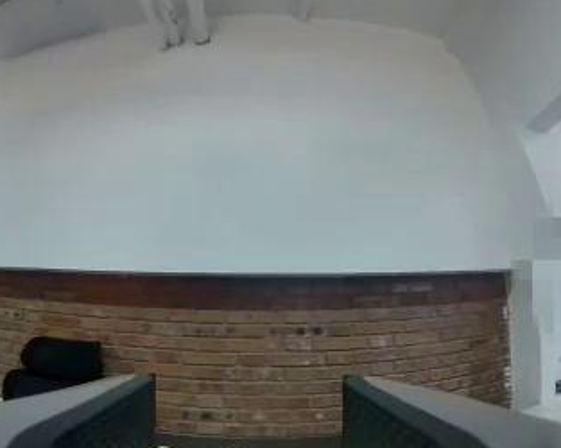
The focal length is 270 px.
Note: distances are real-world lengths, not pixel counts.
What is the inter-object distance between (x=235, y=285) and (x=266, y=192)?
0.418 meters

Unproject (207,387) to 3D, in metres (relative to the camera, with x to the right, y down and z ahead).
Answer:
(-0.294, 0.678, 0.971)

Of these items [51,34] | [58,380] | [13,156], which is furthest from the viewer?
[51,34]

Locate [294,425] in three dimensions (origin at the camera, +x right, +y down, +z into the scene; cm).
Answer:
(7.8, 83.5, 95.6)

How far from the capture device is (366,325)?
113.1cm

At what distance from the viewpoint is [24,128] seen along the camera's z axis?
1.130m

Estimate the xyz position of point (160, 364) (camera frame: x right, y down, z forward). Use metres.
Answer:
(-0.500, 0.593, 0.980)

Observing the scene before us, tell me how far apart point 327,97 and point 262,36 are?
598 millimetres

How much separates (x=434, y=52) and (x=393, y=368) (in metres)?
1.983

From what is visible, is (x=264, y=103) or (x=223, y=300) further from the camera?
(x=264, y=103)

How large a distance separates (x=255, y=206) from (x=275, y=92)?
0.642 meters

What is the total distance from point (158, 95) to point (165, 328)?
3.771 feet

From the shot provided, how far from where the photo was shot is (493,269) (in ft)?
3.767

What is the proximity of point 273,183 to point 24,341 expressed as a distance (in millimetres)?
1432

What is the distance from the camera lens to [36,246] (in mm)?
943

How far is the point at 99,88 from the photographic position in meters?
1.249

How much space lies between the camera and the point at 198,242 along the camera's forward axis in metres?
1.037

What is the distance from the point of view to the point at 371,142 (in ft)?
4.189

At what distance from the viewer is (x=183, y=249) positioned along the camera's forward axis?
1022mm

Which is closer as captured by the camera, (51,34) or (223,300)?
(223,300)

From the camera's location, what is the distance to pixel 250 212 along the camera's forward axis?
3.606 feet

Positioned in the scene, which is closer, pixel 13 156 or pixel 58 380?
pixel 58 380

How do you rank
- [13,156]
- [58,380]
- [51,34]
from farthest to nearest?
[51,34], [13,156], [58,380]
